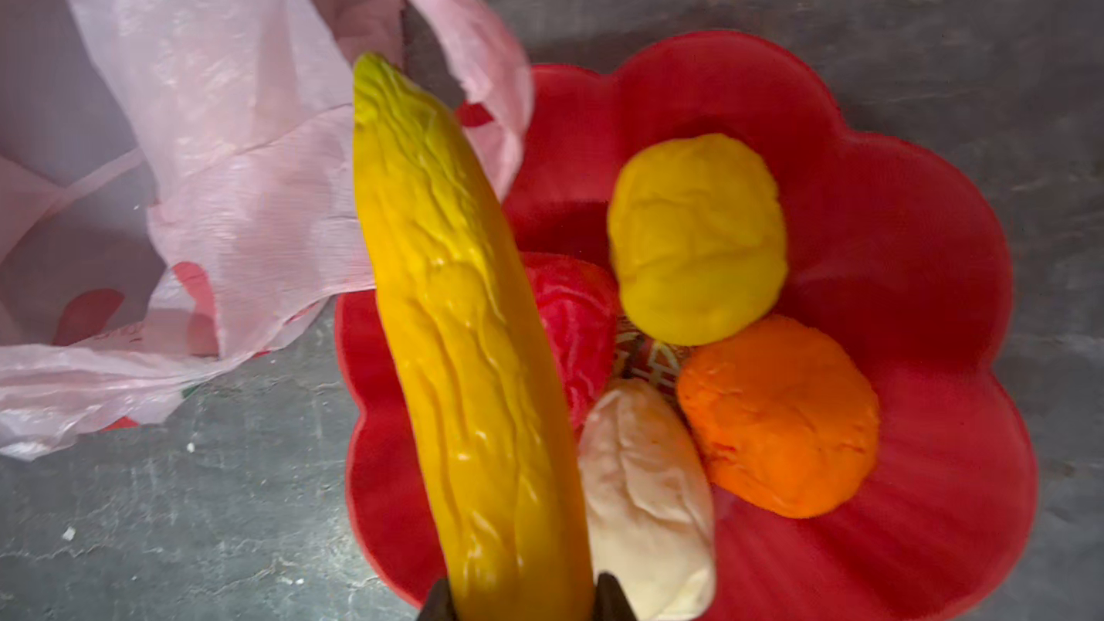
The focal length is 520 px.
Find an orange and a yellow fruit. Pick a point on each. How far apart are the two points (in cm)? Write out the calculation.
Orange: pixel (780, 406), depth ~ 17.2 cm
Yellow fruit: pixel (465, 335), depth ~ 8.1 cm
Offset across the image ~ 9.8 cm
Depth offset = 17.2 - 8.1 = 9.1 cm
Distance = sqrt(offset across the image**2 + depth offset**2) = sqrt(9.8**2 + 9.1**2) = 13.4 cm
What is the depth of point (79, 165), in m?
0.32
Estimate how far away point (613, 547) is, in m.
0.18
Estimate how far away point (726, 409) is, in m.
0.18
